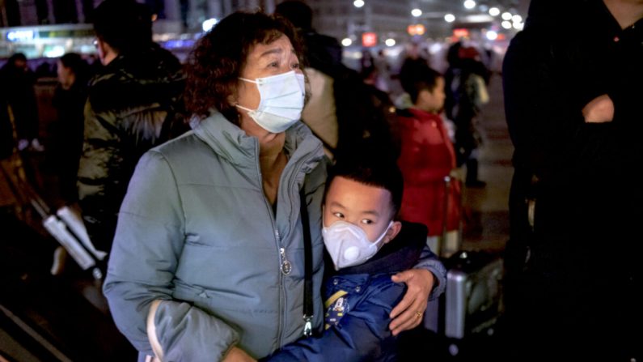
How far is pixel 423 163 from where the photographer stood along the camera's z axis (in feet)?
15.1

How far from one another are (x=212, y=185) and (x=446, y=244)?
12.3 feet

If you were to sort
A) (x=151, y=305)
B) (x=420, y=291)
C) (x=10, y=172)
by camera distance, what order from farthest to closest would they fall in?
(x=10, y=172) → (x=420, y=291) → (x=151, y=305)

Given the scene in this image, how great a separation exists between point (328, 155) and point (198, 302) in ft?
6.22

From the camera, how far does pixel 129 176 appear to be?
3279 millimetres

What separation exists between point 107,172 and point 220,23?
156cm

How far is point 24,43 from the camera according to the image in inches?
1748

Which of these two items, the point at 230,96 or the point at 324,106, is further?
the point at 324,106

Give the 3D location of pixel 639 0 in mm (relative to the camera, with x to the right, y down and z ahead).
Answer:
(1248, -708, 2191)

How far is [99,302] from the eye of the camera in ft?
17.1

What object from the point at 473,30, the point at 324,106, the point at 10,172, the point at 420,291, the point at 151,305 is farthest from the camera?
the point at 473,30

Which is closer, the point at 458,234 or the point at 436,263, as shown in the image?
the point at 436,263

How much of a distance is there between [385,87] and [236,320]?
1046 centimetres

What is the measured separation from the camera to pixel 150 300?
1741 mm

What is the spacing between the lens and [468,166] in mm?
9062

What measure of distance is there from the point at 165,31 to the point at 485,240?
44.1 meters

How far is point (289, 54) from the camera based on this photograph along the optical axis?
2.05m

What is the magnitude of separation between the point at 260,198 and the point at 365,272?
563 mm

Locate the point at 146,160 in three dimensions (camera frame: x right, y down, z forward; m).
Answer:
(-0.56, -0.06, 1.78)

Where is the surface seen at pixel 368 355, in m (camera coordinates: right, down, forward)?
(0.16, 0.60, 1.93)

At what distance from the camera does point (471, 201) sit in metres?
8.19

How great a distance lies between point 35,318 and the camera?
187 inches

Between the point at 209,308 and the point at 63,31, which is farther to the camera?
the point at 63,31
